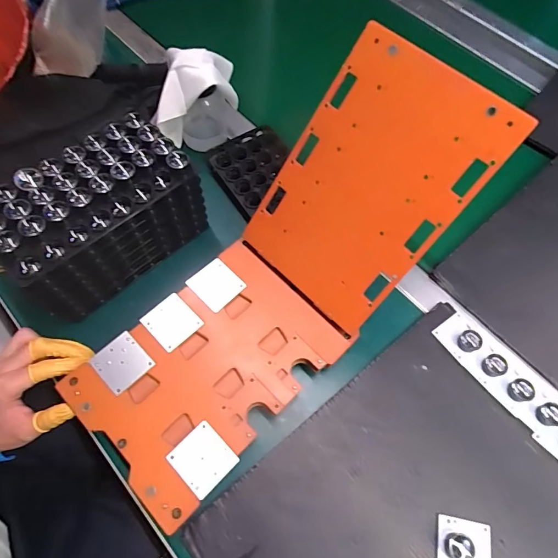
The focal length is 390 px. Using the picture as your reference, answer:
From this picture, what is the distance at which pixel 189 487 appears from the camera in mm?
334

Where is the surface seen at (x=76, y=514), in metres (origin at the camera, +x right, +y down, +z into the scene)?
(-0.256, 0.297, 0.493)

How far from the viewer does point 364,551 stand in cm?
34.1

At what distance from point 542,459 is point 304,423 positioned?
0.775 feet

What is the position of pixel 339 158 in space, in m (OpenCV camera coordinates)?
(0.057, -0.113, 0.366)

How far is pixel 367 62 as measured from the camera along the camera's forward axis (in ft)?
1.108

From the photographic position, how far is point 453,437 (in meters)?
0.392

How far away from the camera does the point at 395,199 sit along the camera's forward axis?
0.347 metres

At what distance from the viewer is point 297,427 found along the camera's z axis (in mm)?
390

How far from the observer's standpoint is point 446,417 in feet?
1.311

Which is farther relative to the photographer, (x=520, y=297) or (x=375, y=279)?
(x=520, y=297)

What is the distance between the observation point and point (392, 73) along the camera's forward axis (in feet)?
1.080

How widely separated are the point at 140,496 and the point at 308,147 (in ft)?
1.141

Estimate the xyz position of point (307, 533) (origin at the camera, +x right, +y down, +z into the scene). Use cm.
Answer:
(2.6, 22.6, 34.6)

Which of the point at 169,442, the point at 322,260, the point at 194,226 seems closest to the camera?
the point at 169,442

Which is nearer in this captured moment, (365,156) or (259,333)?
(365,156)

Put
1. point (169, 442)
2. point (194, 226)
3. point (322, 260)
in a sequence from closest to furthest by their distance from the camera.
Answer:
point (169, 442), point (322, 260), point (194, 226)

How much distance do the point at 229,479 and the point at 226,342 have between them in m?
0.127

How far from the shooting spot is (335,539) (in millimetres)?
344

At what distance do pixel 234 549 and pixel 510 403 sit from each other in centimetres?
30.5

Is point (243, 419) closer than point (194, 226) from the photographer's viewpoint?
Yes

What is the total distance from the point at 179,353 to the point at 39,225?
6.72 inches

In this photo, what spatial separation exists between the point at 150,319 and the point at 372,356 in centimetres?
23.6
